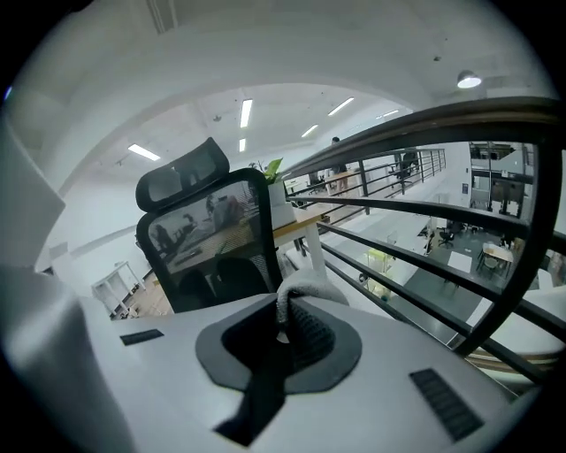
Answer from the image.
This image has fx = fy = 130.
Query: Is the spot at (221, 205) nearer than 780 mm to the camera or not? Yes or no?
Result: yes
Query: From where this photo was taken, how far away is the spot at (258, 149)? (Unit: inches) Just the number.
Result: 185.4
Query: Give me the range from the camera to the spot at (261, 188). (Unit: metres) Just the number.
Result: 0.401
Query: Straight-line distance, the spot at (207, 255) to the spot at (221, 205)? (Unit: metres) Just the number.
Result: 0.167
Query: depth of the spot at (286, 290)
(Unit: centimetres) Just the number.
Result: 10.0
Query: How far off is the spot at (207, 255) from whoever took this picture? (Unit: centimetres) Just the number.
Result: 39.6
